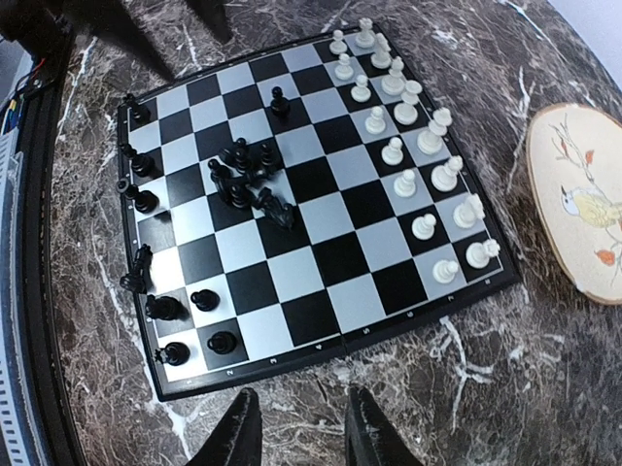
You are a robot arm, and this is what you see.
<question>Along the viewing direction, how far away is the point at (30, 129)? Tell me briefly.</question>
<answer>I'd estimate 31.9 cm.</answer>
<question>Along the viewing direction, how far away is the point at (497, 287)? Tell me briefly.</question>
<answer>I'd estimate 21.1 cm.</answer>
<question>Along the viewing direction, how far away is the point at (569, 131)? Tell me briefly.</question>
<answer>I'd estimate 24.3 cm.</answer>
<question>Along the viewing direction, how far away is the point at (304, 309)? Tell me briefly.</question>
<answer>I'd estimate 21.9 cm.</answer>
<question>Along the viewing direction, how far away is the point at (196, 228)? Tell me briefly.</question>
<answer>I'd estimate 24.1 cm.</answer>
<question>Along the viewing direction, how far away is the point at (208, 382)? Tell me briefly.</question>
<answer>I'd estimate 20.9 cm.</answer>
